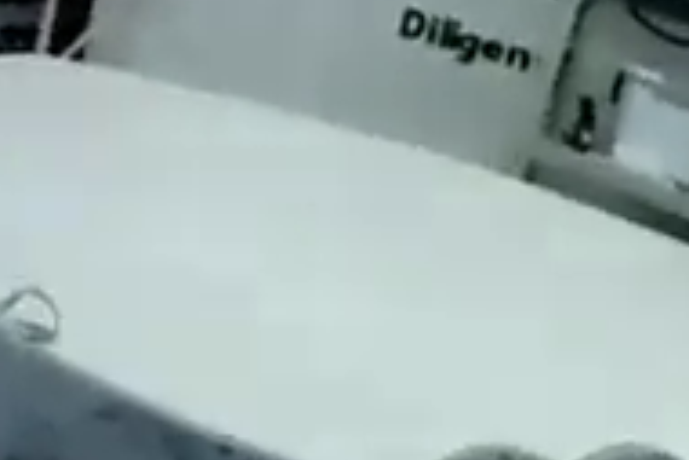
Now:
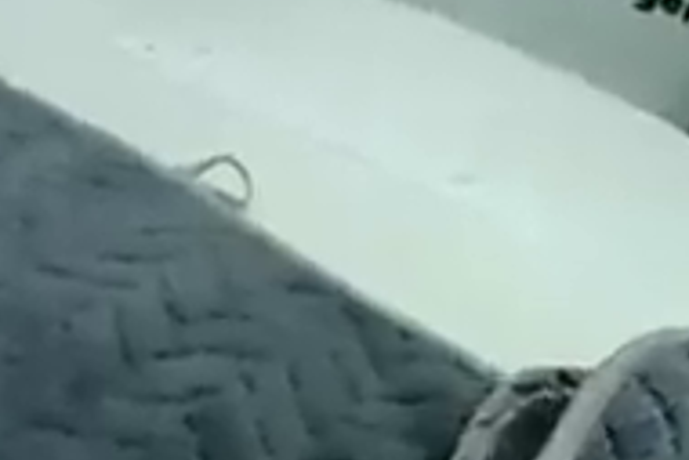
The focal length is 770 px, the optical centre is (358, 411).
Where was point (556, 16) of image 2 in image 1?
[378, 82]
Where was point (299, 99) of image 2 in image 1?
[116, 217]
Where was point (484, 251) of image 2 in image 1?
[312, 350]
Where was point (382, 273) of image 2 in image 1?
[208, 393]
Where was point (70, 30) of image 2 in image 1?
out of view
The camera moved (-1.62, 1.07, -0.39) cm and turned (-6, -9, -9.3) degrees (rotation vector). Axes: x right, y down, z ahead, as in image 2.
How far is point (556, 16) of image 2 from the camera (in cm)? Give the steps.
In image 1: (378, 82)
Lens distortion: too large to triangulate
Depth ≈ 232.0 cm
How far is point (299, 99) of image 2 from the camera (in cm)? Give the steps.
In image 1: (116, 217)
Lens distortion: too large to triangulate
Depth ≈ 43.8 cm
